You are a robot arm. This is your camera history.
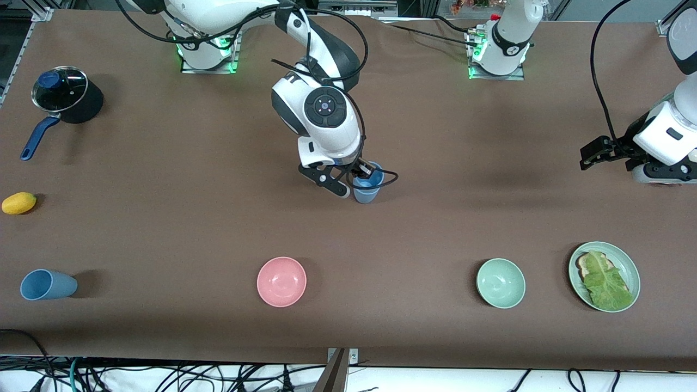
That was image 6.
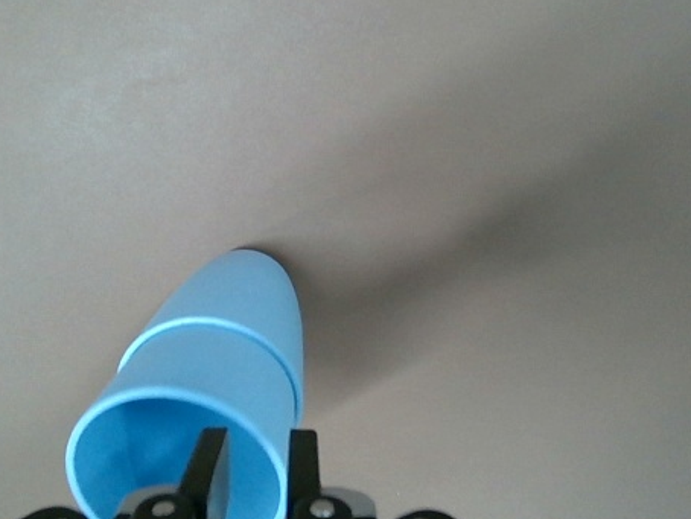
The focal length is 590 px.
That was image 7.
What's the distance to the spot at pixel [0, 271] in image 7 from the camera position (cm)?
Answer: about 33.9 cm
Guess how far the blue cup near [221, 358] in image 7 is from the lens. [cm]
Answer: about 18.5 cm
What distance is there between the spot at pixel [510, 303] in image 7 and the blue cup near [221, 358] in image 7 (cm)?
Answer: about 21.0 cm
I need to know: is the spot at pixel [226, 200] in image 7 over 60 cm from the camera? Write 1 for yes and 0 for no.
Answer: 0
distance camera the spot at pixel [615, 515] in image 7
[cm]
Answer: about 38.8 cm
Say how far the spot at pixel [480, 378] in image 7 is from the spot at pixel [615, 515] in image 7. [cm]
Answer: about 13.3 cm
